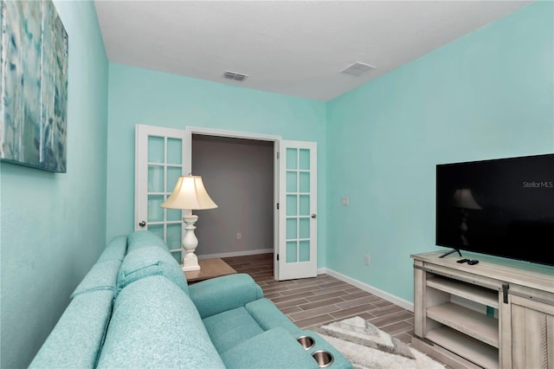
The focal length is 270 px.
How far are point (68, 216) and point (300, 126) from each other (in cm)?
341

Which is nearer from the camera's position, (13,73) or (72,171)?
(13,73)

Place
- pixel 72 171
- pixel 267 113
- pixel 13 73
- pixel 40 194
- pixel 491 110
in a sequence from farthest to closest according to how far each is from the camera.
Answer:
pixel 267 113 > pixel 491 110 > pixel 72 171 > pixel 40 194 > pixel 13 73

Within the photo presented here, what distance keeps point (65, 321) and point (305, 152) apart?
152 inches

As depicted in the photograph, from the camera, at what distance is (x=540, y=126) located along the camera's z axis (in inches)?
80.5

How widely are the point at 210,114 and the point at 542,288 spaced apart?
139 inches

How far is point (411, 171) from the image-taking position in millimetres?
3039

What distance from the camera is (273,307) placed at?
5.84ft

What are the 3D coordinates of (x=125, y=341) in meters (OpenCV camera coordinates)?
(-0.31, 0.32, 0.56)

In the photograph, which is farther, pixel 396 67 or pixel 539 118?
pixel 396 67

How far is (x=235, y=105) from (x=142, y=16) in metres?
1.63

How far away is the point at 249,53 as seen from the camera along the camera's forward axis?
2896 millimetres

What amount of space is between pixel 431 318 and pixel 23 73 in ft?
9.37

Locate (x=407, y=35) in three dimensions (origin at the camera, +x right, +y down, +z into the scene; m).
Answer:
(1.22, -1.40, 2.54)

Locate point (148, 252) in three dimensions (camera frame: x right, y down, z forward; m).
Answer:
(-0.60, 0.32, 1.26)

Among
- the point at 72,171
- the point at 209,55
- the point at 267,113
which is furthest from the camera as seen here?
the point at 267,113

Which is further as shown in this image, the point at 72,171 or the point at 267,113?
the point at 267,113

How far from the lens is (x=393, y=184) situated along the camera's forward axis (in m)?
3.25

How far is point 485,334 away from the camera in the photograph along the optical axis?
72.7 inches

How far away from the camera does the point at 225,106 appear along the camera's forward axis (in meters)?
3.74

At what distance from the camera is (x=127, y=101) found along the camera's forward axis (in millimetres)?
3195

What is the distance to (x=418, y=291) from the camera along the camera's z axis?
2.28m

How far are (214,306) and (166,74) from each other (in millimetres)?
2880
